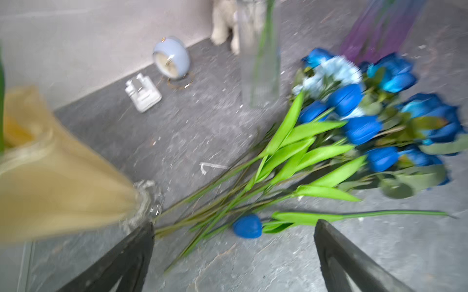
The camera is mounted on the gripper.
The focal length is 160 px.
The side of the gripper that the deep blue tulip near <247, 226> is on is the right.
The camera is separated from the deep blue tulip near <247, 226> by 24.7 centimetres.
